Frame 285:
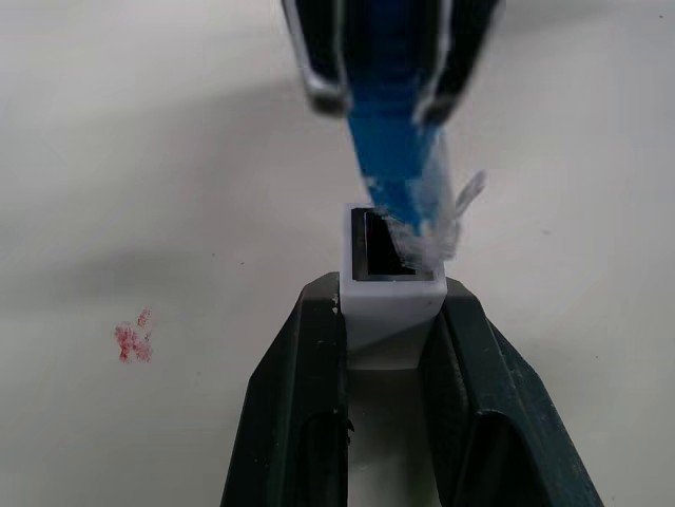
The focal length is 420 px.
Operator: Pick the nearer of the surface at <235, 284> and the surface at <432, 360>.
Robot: The surface at <432, 360> is nearer.
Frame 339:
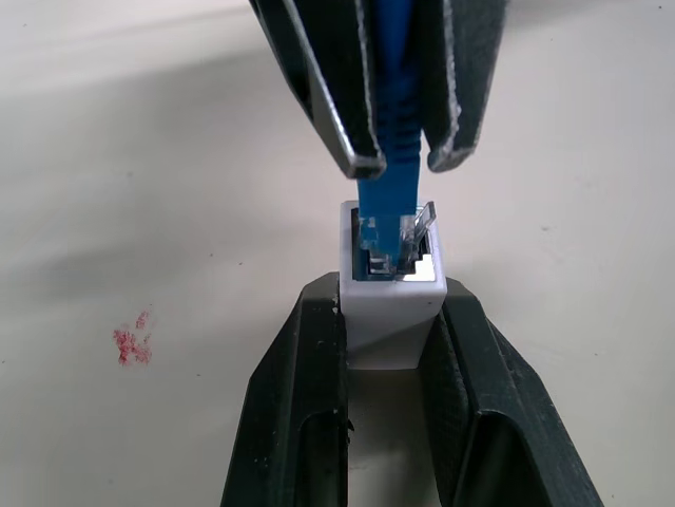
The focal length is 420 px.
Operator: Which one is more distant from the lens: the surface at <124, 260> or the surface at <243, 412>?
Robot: The surface at <124, 260> is the farther one.
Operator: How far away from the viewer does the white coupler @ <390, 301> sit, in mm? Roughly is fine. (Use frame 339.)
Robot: Maybe 73 millimetres.
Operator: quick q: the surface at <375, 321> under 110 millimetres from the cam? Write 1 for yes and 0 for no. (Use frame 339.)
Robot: 1
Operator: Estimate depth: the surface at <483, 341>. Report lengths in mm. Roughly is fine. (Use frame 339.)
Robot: Looks like 70 millimetres.
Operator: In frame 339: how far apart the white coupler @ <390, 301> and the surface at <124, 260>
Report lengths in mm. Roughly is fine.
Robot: Around 80 millimetres, point to point.
